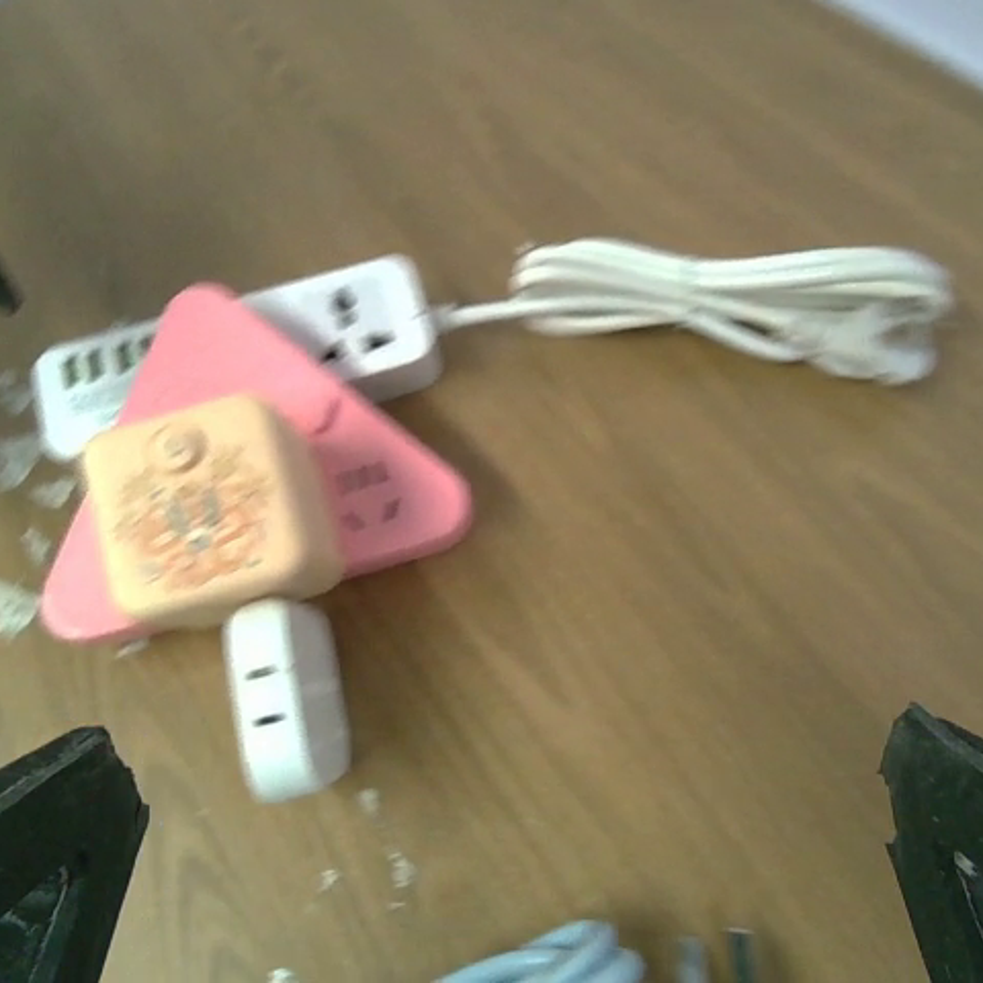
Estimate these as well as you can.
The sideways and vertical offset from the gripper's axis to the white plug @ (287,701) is 2 inches left and 3 inches down.
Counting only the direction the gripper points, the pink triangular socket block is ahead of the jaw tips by 7 inches.
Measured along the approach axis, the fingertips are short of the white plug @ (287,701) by 4 inches.
